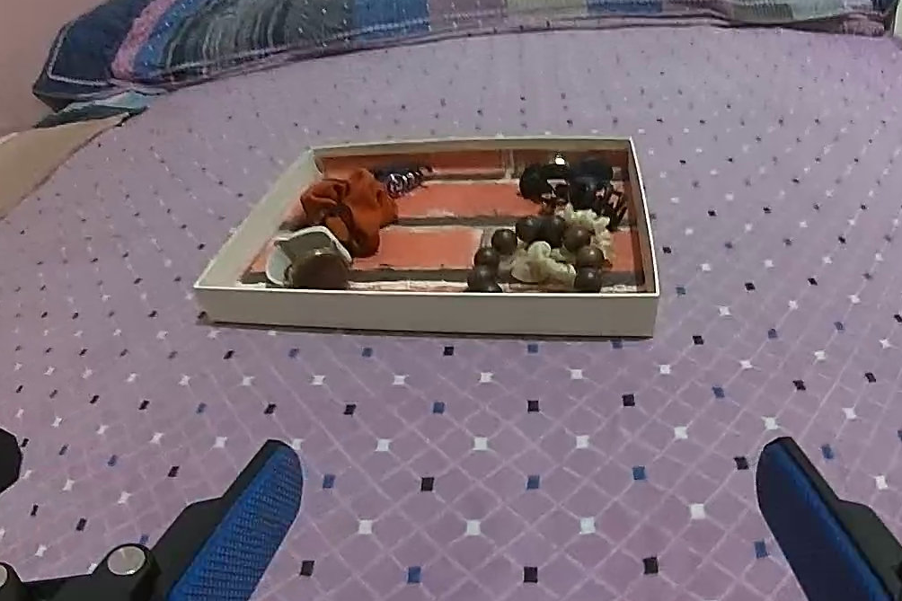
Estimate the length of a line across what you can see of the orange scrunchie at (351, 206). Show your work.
Real size ≈ 5.6 cm
Edge pixels: (332, 232), (372, 175)
Size in pixels = sqrt((372 - 332)^2 + (232 - 175)^2) = 70 px
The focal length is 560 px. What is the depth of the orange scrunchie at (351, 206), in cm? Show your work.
Depth = focal length * real size / size in pixels = 560 * 5.6 / 70 = 44.8 cm
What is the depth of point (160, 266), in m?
0.458
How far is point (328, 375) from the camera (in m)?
0.335
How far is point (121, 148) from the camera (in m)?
0.776
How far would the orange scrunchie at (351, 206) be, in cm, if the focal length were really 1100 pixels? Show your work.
Depth = focal length * real size / size in pixels = 1100 * 5.6 / 70 = 88.0 cm
